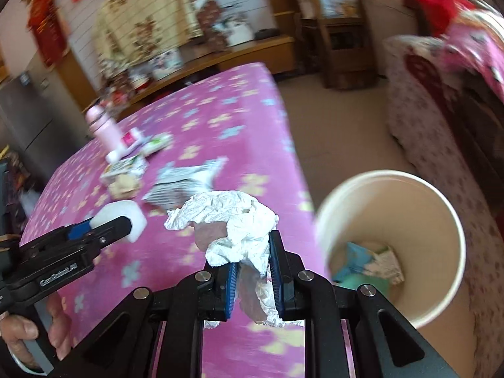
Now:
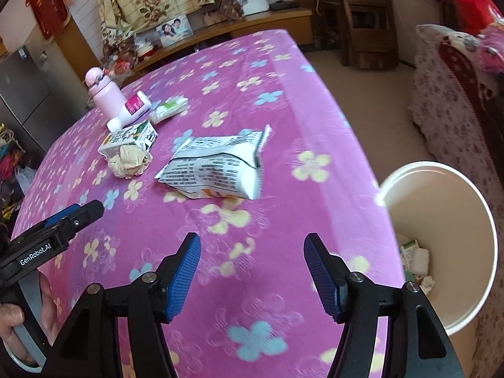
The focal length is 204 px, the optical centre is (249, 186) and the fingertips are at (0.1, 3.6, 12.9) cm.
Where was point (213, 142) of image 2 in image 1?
[185, 171]
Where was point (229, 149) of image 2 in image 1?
[193, 176]
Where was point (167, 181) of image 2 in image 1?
[151, 200]
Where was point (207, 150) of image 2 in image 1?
[179, 177]
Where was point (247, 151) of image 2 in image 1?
[206, 177]
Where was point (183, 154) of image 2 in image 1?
[163, 181]
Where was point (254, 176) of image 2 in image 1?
[209, 194]
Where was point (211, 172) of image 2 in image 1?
[180, 193]
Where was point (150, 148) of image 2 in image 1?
[141, 176]
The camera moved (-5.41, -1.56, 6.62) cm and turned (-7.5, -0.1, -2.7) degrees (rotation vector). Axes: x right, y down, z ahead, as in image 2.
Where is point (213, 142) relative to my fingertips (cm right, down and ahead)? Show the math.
Match in image 1: (185, 171)
Lens distortion: too large to triangulate
Depth ≈ 22.6 cm
Right of the camera ≈ -4.1 cm
Down from the camera ≈ -5.0 cm
From the fingertips = (right, down, depth) − fingertips = (-4.1, -5.0, 22.6) − (0.1, 3.6, 12.9) = (-4.2, -8.6, 9.7) cm
Between the fingers? no
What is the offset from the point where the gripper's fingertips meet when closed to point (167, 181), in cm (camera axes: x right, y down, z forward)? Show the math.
Match in image 1: (151, 200)
Lens distortion: too large to triangulate
Depth ≈ 21.4 cm
Right of the camera ≈ -9.1 cm
Down from the camera ≈ -0.5 cm
From the fingertips = (right, down, depth) − fingertips = (-9.1, -0.5, 21.4) − (0.1, 3.6, 12.9) = (-9.2, -4.1, 8.5) cm
Between the fingers? no
